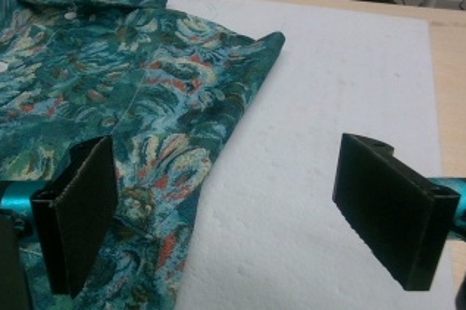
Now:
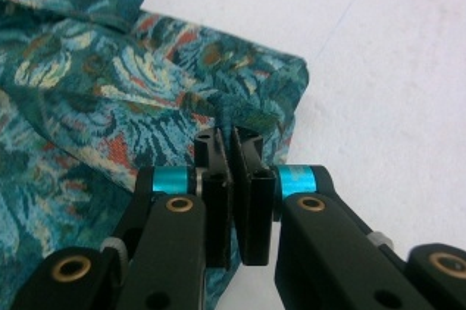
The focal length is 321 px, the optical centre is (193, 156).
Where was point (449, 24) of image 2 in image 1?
[347, 95]
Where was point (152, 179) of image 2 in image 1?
on the gripper
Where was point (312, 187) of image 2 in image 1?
on the gripper
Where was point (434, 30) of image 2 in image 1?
[334, 103]
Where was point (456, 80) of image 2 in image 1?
hidden
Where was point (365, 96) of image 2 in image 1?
[268, 192]
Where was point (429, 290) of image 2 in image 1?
on the gripper
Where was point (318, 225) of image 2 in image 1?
on the gripper
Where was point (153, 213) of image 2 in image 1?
on the gripper
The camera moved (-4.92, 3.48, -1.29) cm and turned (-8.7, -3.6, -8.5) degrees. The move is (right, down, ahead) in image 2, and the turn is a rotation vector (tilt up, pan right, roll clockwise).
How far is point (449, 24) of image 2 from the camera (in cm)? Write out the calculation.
In image 1: (347, 95)
Lens distortion: small
Corrected for the turn = (347, 95) rotated by (8.7, 3.6, 8.5) degrees = (391, 67)
Disparity in x = 391 - 449 = -58 px
Pixels from centre = 391 - 193 = 198 px
Depth = (focal length * move right - pixels from centre * move ahead) / disparity = (321 * (-4.92) - 198 * (-1.29)) / (-58) = (-1579.32 - (-255.42)) / (-58) = -1323.9 / (-58) = 22.8 cm
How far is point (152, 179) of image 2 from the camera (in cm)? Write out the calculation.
In image 1: it moves with the camera, so can't triangulate
Depth by eye: about 8.8 cm
